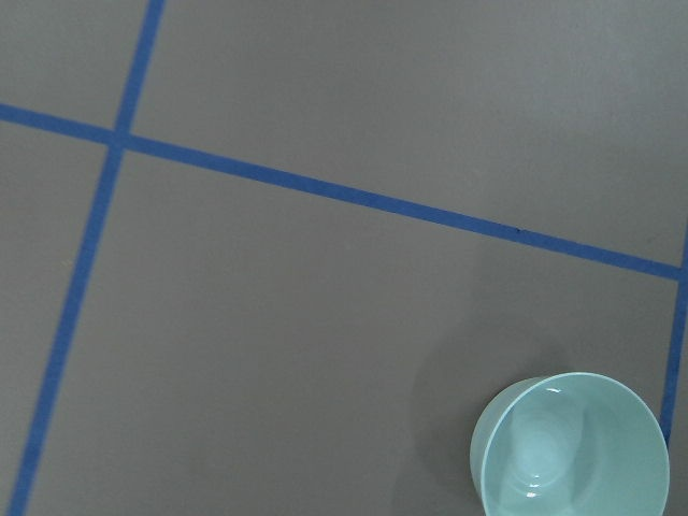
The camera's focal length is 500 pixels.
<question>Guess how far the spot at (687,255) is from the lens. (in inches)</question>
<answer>15.2 in</answer>
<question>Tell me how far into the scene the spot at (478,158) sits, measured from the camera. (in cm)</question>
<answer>36.3 cm</answer>
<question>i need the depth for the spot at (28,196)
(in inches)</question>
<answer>12.3 in</answer>
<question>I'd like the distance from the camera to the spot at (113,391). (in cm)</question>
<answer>31.4 cm</answer>
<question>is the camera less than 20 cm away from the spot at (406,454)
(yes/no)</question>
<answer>no</answer>
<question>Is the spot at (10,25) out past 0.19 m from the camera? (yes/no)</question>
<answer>yes</answer>
